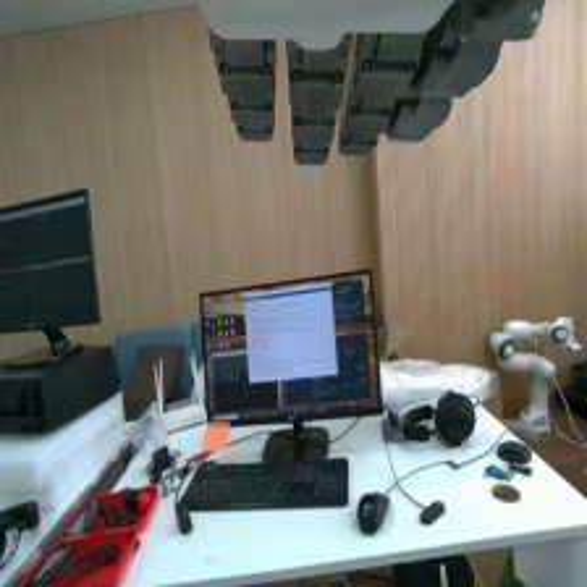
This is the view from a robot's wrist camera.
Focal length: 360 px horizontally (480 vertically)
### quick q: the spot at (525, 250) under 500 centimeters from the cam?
yes

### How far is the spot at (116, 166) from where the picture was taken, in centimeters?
276.9 centimeters

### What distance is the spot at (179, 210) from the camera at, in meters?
2.773 meters

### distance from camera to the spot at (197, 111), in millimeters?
2734 millimeters

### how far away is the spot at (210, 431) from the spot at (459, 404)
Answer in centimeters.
73.6 centimeters

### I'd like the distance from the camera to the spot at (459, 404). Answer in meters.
1.017 meters

